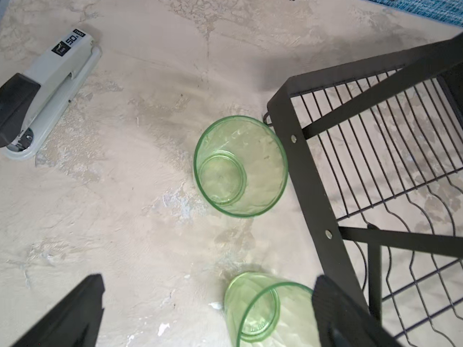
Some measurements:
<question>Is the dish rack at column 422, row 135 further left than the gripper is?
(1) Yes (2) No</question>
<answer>2</answer>
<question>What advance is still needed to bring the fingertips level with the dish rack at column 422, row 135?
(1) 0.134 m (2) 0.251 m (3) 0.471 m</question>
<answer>2</answer>
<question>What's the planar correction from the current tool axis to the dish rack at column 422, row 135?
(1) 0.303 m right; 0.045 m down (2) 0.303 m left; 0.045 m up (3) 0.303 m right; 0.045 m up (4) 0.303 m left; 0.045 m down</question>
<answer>1</answer>
